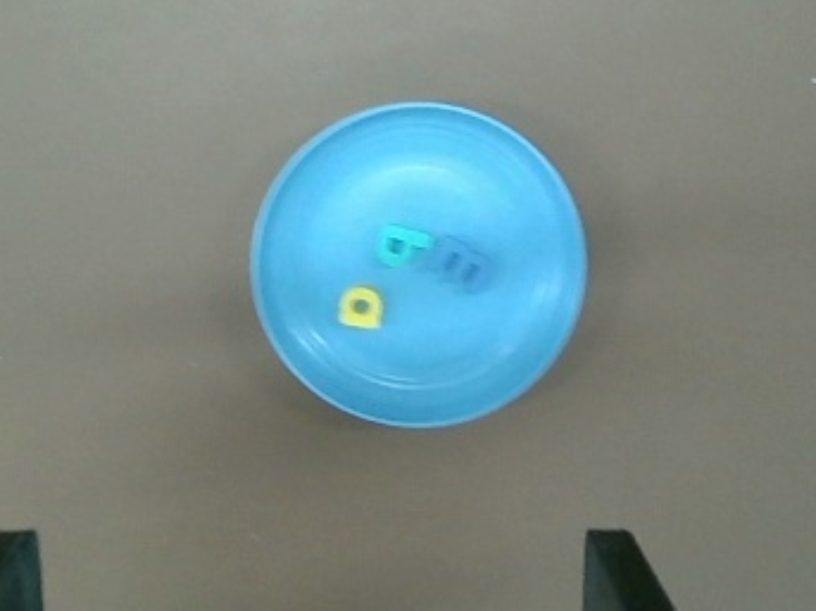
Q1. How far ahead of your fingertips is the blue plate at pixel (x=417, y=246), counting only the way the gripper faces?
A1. Still 39.9 centimetres.

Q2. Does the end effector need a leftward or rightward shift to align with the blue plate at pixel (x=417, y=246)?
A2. Hmm, right.

